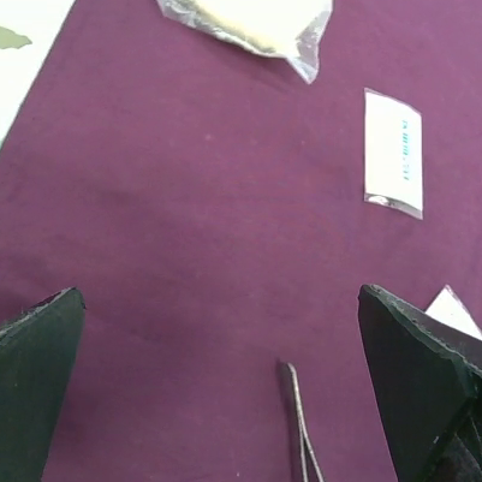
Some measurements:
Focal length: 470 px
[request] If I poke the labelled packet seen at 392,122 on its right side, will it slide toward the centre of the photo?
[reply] yes
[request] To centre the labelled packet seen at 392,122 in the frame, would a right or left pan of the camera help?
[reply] right
